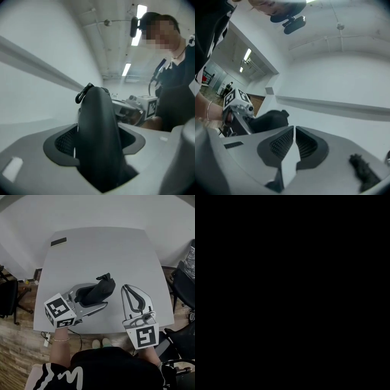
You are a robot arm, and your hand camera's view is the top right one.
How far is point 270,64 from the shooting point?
1.380 metres

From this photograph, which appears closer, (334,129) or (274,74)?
(334,129)

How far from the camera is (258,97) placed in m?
2.402

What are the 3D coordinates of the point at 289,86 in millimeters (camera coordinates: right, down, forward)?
(-78, -259, 1357)

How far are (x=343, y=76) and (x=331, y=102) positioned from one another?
1.820ft

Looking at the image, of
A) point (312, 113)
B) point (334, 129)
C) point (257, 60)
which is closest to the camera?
point (334, 129)

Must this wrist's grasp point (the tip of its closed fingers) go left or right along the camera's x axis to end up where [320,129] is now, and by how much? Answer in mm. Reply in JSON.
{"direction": "right", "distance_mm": 415}

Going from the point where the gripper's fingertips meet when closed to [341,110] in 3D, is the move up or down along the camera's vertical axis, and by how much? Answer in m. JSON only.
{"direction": "down", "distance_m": 0.146}

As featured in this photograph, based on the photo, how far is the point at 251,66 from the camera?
318.0 centimetres

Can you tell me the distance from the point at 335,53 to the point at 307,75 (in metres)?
1.153

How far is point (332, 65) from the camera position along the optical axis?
1.003 m

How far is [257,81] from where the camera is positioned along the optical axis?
3615mm

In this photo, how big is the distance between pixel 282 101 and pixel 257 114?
829 millimetres

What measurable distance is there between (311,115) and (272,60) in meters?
1.648

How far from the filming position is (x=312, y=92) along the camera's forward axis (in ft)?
3.182

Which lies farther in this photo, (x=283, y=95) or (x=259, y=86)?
(x=259, y=86)

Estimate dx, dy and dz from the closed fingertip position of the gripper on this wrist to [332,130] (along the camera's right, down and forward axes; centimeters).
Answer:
(57.1, 41.6, 54.5)

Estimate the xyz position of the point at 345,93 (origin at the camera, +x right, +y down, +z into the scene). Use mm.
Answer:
(784, -65, 670)

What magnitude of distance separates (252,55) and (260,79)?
1.495m

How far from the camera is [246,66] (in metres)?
3.302

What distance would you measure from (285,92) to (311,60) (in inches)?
48.81

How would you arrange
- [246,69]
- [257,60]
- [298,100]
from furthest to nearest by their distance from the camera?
[246,69] > [257,60] > [298,100]

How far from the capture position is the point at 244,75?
4.445 meters

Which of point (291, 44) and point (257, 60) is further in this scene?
point (257, 60)

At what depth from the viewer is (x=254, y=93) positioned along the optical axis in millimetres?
2686

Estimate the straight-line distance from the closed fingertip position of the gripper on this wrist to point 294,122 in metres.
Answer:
1.002

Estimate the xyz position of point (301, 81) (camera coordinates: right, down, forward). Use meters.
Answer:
(0.203, -0.338, 1.221)
